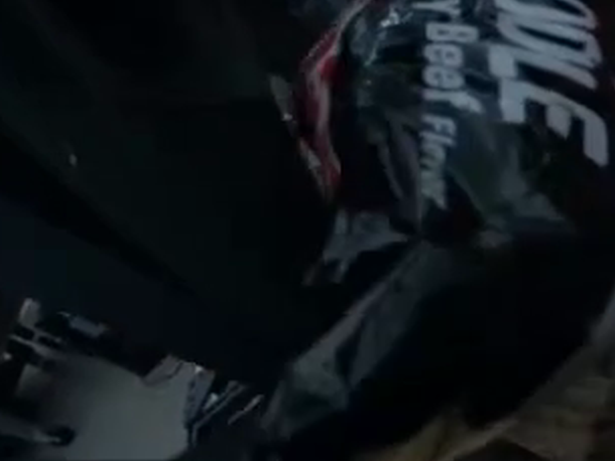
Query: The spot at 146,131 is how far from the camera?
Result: 2.8 inches.
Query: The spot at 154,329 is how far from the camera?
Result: 2.6 inches.
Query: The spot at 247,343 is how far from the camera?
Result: 2.5 inches.
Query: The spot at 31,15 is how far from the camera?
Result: 2.8 inches.
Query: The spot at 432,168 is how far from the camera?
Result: 2.4 inches.
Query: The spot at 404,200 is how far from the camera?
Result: 2.4 inches.
